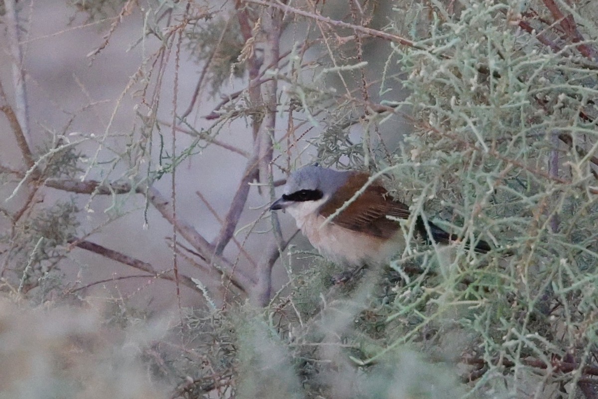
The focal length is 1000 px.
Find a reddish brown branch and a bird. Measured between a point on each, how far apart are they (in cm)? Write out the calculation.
Reddish brown branch: at (131, 261), depth ~ 80.2 cm
Bird: at (356, 219), depth ~ 74.6 cm
Difference in the image plane ~ 18.1 cm
Depth difference = 80.2 - 74.6 = 5.6 cm
Distance = sqrt(difference in the image plane**2 + depth difference**2) = sqrt(18.1**2 + 5.6**2) = 18.9 cm
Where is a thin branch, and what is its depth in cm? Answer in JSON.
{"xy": [165, 213], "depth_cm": 77.4}
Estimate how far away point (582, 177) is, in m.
0.492
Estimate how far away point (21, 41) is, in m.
0.759
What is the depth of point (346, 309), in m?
0.582
